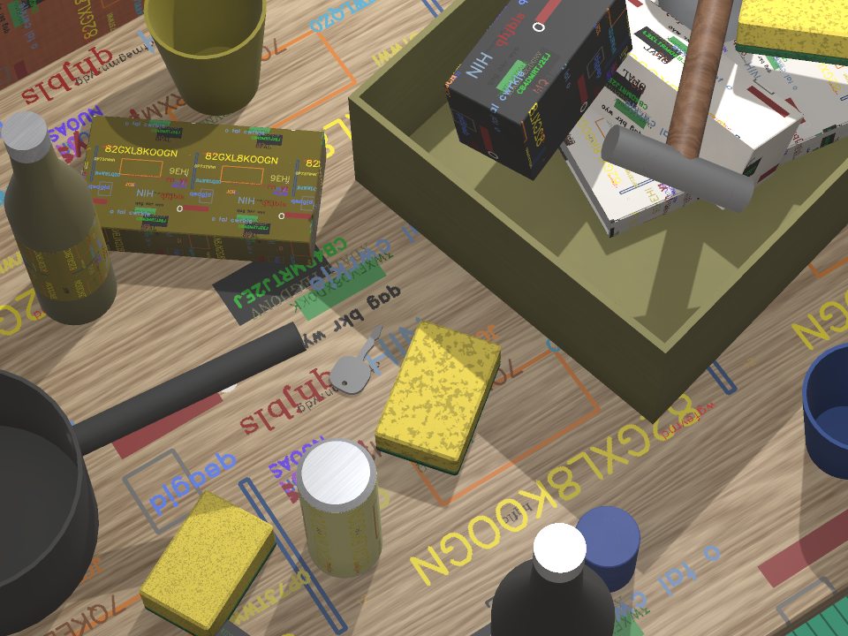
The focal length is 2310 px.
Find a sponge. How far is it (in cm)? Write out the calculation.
Position in the image: (438, 397)
Endpoints: (413, 461), (462, 333)
Size in the image = sqrt((462 - 413)^2 + (461 - 333)^2) = 137 px
True size: about 10.0 cm
Distance from the camera = focal length * true size / size in the image = 2310 * 10.0 / 137 = 168.6 cm
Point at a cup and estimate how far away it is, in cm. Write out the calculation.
Position in the image: (208, 35)
Endpoints: (162, 57), (261, 57)
Size in the image = 261 - 162 = 99 px
True size: about 7.6 cm
Distance from the camera = focal length * true size / size in the image = 2310 * 7.6 / 99 = 177.3 cm
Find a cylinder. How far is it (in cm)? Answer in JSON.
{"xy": [610, 544], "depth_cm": 157.4}
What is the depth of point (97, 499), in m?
1.65
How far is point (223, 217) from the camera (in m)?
1.71
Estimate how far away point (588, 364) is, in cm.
168.0
